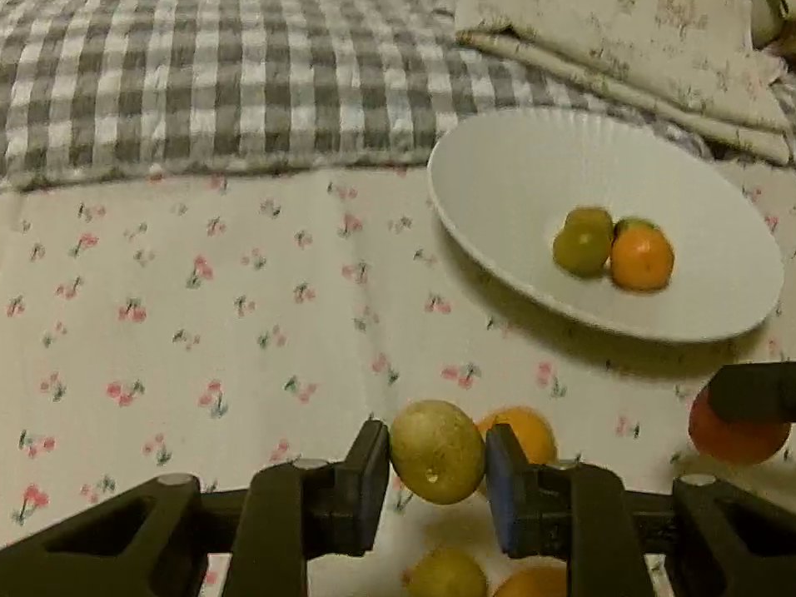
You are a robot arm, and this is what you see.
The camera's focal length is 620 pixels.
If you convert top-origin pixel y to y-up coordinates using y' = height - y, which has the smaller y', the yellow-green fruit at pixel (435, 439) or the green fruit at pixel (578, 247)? the yellow-green fruit
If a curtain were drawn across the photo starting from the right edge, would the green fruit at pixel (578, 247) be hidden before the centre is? yes
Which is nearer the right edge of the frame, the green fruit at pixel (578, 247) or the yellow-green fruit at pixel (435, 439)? the green fruit
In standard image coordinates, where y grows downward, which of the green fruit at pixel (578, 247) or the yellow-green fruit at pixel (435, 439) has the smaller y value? the green fruit
